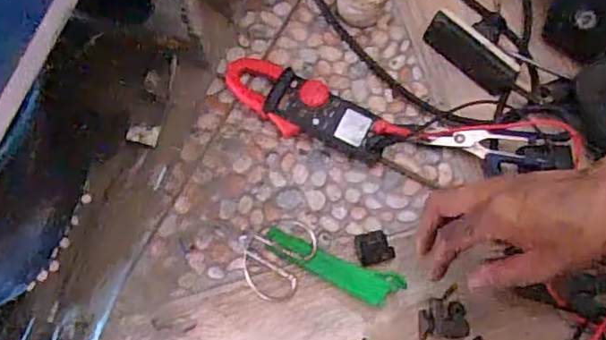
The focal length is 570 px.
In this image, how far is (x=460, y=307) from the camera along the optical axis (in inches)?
21.31

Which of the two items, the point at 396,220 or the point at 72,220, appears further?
the point at 396,220

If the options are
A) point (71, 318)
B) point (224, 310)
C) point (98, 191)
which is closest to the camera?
point (71, 318)

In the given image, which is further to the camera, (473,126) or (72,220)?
(473,126)

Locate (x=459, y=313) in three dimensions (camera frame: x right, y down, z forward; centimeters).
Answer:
(14.7, 13.4, 54.2)

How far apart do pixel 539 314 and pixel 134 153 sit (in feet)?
1.30

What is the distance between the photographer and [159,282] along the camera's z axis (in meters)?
0.55

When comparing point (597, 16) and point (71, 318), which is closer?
point (71, 318)

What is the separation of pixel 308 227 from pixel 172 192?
0.14 metres

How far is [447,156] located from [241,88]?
0.733ft

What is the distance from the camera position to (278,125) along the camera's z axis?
1.892 ft

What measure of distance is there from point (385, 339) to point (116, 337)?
0.24 m

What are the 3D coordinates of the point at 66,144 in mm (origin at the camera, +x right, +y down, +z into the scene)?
(-189, -21, 460)

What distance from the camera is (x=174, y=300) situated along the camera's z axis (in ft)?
1.78

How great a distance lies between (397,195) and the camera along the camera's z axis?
57.7cm

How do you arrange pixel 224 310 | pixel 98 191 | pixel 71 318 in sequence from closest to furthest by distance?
pixel 71 318 < pixel 98 191 < pixel 224 310

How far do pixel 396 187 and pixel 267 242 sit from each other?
0.14 meters

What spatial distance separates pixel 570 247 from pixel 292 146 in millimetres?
281

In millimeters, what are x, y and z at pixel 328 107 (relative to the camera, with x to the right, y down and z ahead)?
(25, -62, 566)

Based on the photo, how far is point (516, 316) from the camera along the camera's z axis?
0.54 m

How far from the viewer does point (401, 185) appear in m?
0.58

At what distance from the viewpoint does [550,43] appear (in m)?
0.60

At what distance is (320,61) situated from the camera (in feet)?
2.00
